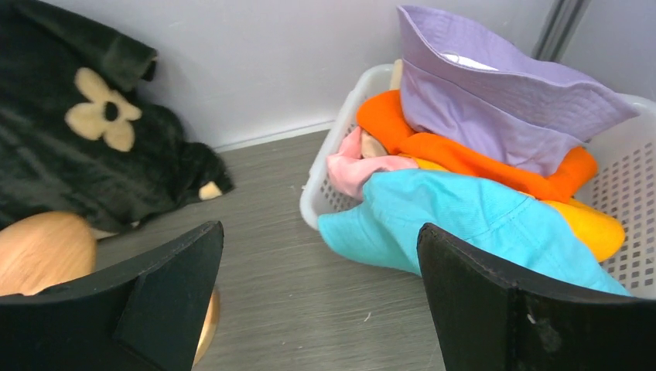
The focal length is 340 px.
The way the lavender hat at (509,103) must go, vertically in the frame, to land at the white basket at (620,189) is down.
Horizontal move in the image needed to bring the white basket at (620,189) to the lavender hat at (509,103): left.
